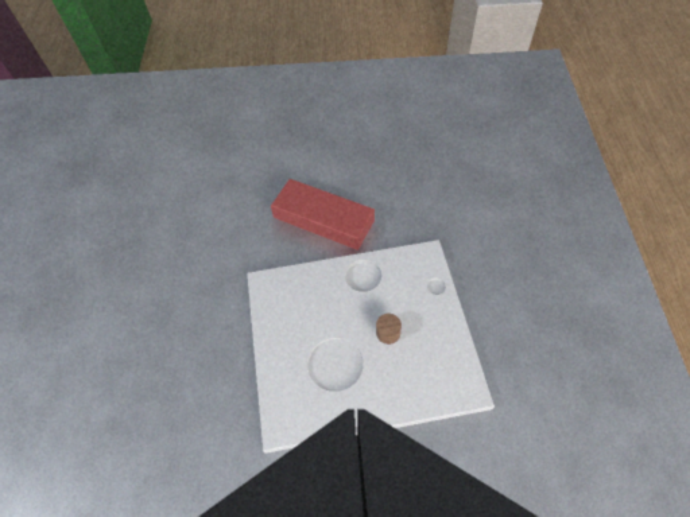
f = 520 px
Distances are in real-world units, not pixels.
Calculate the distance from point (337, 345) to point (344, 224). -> 13 cm.
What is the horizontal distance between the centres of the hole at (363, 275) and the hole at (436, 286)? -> 7 cm.
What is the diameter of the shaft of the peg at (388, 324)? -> 2 cm.
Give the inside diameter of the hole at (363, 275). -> 4 cm.
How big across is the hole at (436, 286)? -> 2 cm.
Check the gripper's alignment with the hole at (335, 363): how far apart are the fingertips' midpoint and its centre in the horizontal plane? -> 13 cm.
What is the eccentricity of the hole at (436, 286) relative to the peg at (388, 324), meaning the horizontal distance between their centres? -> 7 cm.
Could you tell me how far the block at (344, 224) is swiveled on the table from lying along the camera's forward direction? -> 60 degrees.
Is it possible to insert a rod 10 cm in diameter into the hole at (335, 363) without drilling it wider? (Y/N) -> N.
